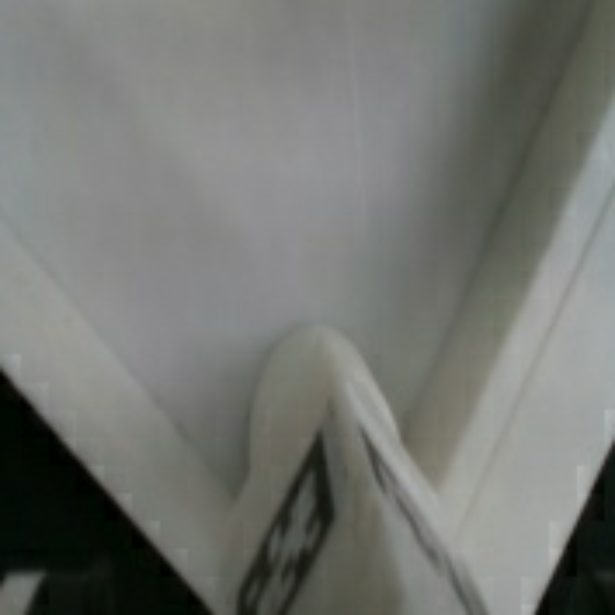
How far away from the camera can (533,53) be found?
13.7 cm

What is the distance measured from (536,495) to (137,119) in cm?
10.3

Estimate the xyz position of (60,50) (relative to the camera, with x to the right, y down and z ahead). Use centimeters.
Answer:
(-5.7, -3.4, 12.8)

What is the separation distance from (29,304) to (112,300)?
0.068ft

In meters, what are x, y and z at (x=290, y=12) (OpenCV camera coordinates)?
(-0.004, -0.040, 0.132)

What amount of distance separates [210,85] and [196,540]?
0.196 ft

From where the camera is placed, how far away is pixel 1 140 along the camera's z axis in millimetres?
128

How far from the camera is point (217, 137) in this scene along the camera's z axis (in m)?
0.13

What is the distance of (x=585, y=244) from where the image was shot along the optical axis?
0.380 ft

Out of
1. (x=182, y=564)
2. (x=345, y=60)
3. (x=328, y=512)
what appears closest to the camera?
(x=328, y=512)

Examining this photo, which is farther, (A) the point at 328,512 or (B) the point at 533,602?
(B) the point at 533,602

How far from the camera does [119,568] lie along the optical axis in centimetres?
14.0

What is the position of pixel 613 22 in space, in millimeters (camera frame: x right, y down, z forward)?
(69, -36, 125)

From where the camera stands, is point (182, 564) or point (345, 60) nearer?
point (182, 564)

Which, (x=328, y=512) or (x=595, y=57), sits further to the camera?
(x=595, y=57)

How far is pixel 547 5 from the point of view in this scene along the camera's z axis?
137mm

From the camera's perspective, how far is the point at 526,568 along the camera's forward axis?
0.12m

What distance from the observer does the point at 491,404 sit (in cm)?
11.7

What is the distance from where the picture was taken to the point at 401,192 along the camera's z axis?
0.14 meters

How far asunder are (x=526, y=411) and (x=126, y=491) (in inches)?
3.31

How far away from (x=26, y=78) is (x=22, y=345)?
4.1 cm

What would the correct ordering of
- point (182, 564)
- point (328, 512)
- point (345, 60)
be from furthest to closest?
point (345, 60)
point (182, 564)
point (328, 512)
